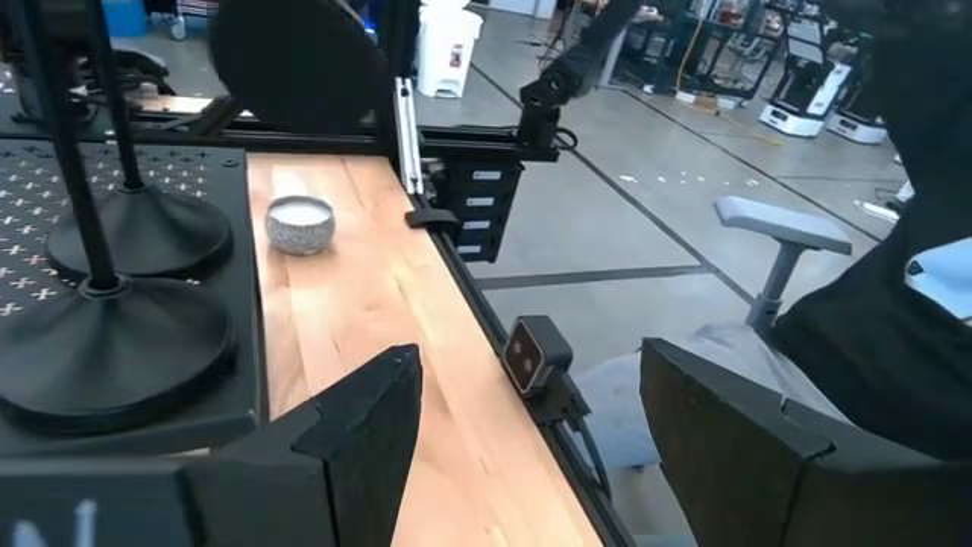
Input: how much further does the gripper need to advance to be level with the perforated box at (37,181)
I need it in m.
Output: 0.147 m
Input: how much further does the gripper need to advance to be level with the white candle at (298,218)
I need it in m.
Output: 0.353 m
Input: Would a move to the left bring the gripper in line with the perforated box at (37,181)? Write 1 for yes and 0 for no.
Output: 1
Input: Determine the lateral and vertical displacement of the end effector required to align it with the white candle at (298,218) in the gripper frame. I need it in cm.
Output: 19.1 cm to the left, 4.9 cm down
